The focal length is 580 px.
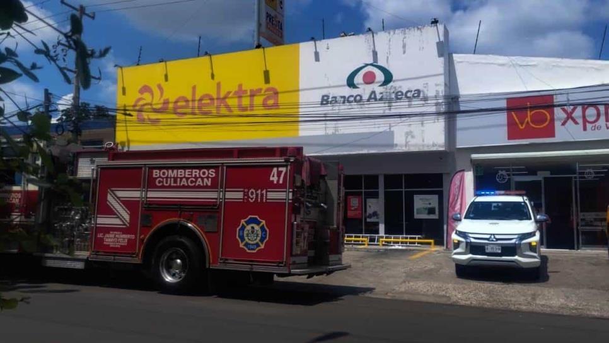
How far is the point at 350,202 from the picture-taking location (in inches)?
906

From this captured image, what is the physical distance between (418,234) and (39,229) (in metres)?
20.0

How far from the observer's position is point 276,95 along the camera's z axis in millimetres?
23406

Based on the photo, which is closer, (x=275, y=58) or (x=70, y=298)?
(x=70, y=298)

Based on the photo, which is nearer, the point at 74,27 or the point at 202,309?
the point at 74,27

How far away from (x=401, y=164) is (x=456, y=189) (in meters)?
2.25

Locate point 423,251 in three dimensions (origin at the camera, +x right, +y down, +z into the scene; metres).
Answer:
(4.12, 2.75, 20.03)

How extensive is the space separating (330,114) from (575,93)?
858cm

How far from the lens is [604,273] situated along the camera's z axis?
1454 centimetres

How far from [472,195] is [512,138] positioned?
2.40m

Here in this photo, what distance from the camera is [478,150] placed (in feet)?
66.7

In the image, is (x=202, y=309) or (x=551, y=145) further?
(x=551, y=145)

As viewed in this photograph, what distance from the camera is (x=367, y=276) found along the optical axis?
1494 centimetres

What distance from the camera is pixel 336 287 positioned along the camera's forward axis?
1338 cm

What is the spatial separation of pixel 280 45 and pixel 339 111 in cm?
406

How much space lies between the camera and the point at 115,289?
12125mm

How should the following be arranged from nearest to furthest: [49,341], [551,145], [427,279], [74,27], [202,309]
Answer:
1. [74,27]
2. [49,341]
3. [202,309]
4. [427,279]
5. [551,145]

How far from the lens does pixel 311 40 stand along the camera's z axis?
23.1 meters

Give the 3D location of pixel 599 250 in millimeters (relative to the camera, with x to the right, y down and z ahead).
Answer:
(9609, 2574, 18906)

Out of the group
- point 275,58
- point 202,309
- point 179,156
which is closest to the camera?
point 202,309

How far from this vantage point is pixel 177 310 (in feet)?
31.4

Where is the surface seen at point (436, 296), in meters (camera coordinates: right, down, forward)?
(2.79, 2.64, 12.26)

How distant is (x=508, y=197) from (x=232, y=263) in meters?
7.98
